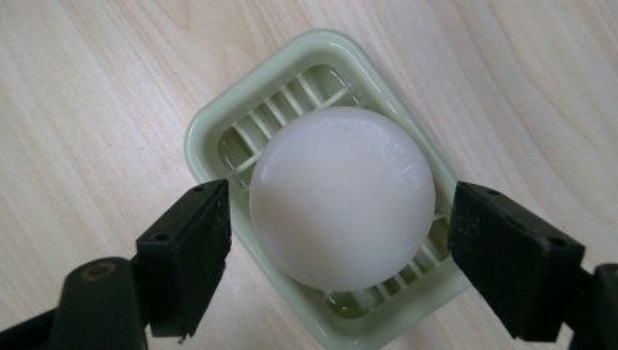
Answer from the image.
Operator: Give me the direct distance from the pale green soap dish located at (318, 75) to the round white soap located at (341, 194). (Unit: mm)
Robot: It's about 68 millimetres.
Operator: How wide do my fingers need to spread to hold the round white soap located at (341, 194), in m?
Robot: Around 0.062 metres across.
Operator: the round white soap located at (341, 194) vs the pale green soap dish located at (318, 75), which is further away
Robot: The farther one is the pale green soap dish.
